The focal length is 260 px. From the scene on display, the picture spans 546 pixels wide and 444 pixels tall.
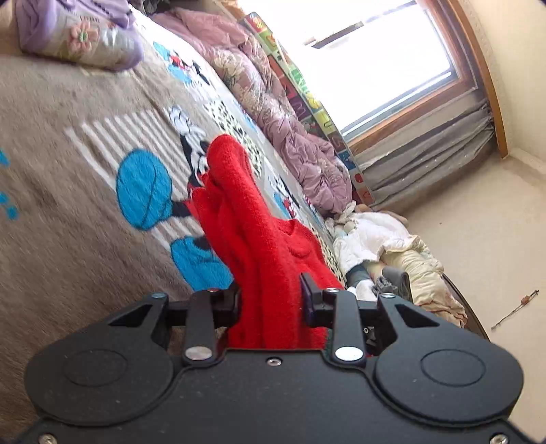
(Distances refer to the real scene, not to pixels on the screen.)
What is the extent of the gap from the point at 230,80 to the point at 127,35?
1028 millimetres

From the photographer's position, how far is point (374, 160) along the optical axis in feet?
5.96

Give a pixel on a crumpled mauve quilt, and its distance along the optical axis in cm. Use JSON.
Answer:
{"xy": [290, 130], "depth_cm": 143.3}

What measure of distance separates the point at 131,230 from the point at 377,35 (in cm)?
208.8

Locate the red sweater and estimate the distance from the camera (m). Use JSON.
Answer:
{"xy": [259, 246], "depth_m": 0.117}

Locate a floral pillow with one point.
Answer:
[78,38]

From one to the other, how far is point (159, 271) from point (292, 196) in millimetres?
878

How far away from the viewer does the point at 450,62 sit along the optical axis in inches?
58.57

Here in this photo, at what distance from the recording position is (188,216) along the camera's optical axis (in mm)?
312

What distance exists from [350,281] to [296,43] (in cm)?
157.5

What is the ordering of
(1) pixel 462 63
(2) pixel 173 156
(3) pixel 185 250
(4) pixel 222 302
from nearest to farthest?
(4) pixel 222 302, (3) pixel 185 250, (2) pixel 173 156, (1) pixel 462 63

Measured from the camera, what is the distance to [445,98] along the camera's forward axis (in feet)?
5.18

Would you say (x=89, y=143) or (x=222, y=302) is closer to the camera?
(x=222, y=302)

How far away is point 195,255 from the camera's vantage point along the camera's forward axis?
28.3 cm

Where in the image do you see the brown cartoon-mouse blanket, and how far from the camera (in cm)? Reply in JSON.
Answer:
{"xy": [68, 205], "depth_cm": 15.2}

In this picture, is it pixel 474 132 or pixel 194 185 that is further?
pixel 474 132

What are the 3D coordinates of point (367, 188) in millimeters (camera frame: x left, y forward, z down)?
(-744, 1930, -254)

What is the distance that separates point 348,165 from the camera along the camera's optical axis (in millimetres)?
1839

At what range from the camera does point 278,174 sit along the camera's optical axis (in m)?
1.05

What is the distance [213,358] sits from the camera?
58 mm

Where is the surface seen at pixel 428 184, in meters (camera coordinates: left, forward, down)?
(-1.294, 1.851, -0.302)
